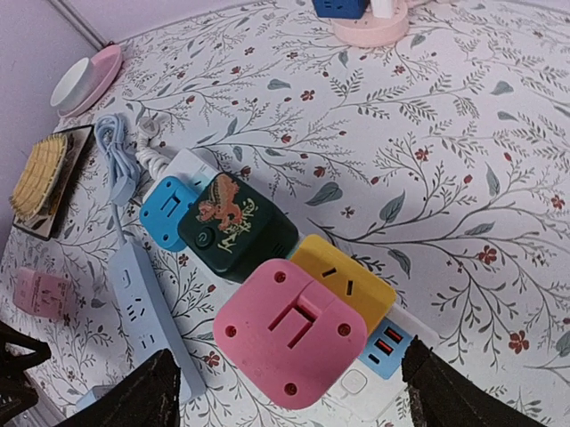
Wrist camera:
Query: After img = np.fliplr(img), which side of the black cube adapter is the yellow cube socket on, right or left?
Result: Left.
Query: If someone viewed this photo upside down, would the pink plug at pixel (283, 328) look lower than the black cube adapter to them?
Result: No.
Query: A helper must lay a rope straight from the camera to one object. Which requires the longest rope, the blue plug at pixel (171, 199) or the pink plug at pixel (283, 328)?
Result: The blue plug.
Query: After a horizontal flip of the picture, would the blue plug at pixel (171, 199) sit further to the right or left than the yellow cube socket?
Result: Right.
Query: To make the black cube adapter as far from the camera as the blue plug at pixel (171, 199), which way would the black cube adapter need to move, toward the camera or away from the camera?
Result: Away from the camera.
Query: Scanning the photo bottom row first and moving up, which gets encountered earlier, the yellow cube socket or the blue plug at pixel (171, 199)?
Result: The yellow cube socket.
